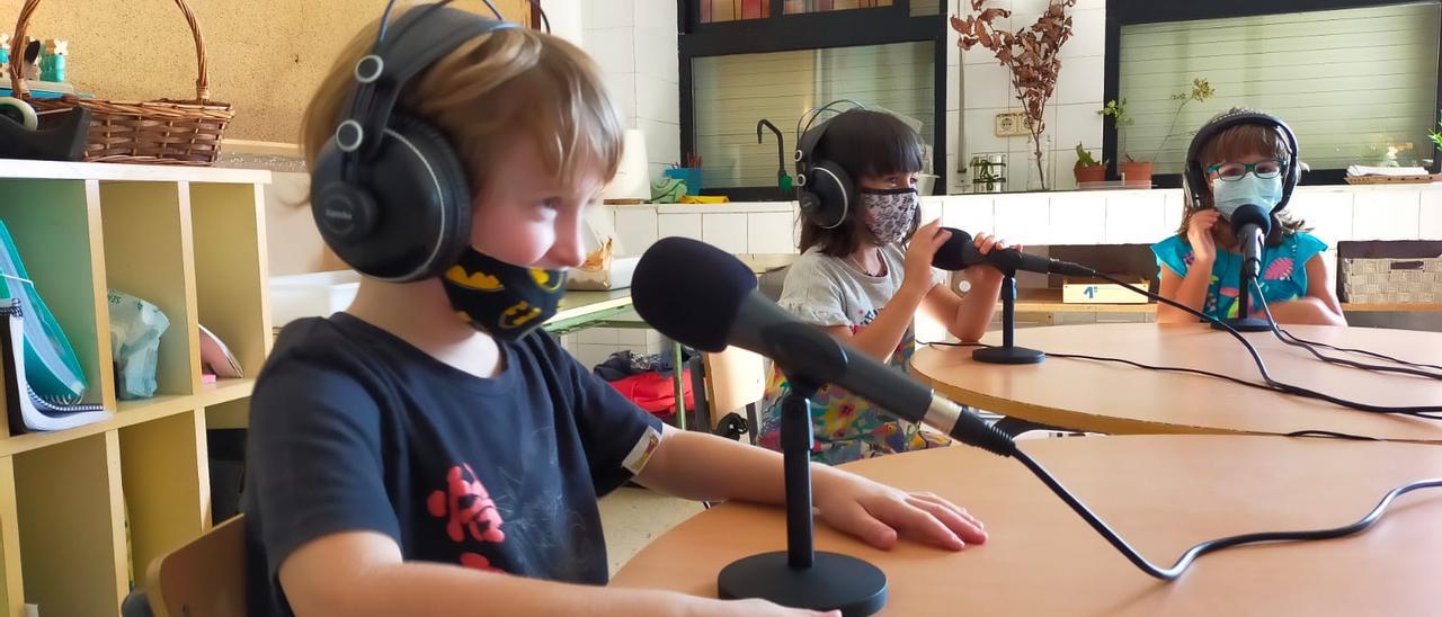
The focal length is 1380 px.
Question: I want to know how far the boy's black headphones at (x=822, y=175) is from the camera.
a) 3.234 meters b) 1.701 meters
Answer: b

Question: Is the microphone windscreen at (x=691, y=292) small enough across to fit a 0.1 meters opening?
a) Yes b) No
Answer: a

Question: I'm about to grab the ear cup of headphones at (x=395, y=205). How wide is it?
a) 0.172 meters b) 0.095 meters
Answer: b

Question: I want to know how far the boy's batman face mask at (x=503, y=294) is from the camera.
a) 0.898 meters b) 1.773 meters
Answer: a

